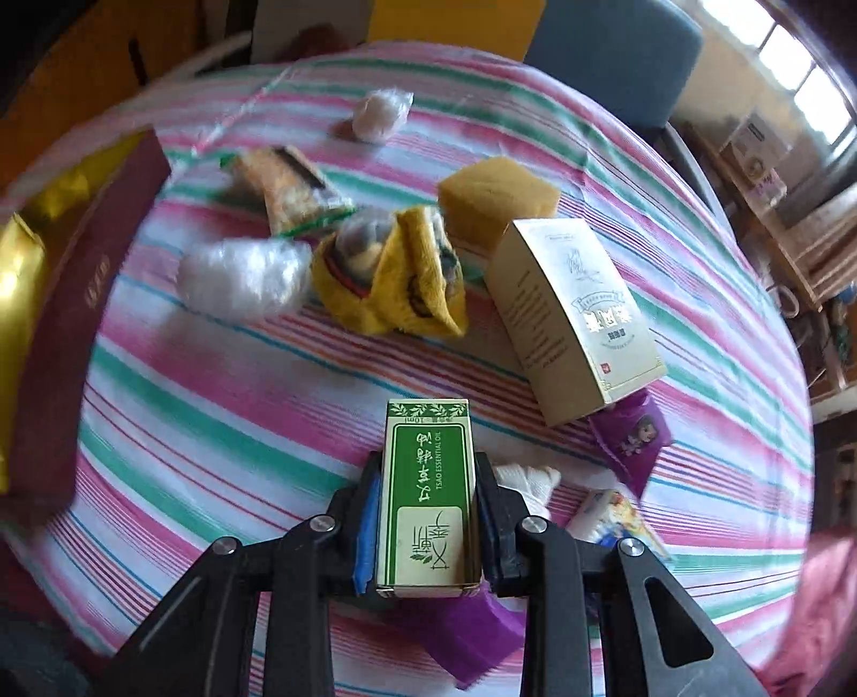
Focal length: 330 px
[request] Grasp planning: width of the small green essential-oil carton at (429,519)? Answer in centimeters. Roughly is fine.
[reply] 3 centimeters.
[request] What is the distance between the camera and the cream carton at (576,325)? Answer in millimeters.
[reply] 137 millimeters.
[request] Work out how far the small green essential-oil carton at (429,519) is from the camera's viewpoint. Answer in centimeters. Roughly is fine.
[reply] 9 centimeters.
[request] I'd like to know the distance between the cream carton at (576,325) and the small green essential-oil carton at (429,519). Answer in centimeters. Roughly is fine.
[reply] 10 centimeters.
